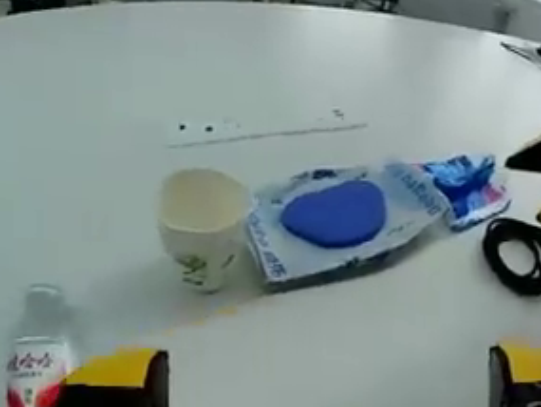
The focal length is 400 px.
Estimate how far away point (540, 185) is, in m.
0.580
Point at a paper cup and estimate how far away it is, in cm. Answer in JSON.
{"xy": [205, 204], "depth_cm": 28.8}
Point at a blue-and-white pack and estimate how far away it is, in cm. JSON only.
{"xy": [416, 204], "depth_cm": 41.6}
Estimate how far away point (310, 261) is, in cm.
34.5
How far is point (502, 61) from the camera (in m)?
1.154
